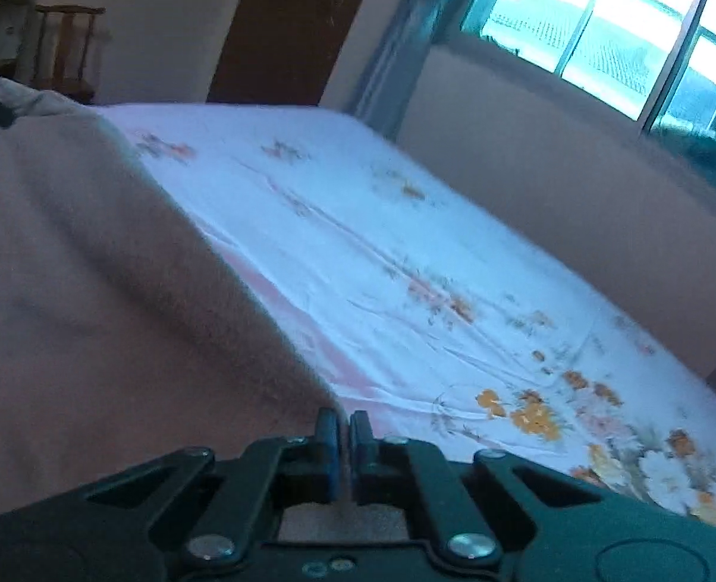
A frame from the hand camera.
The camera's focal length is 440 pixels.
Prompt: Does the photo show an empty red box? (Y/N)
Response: N

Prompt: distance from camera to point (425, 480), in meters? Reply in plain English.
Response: Maybe 0.08 m.

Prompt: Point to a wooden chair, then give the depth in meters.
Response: (69, 49), 1.46 m

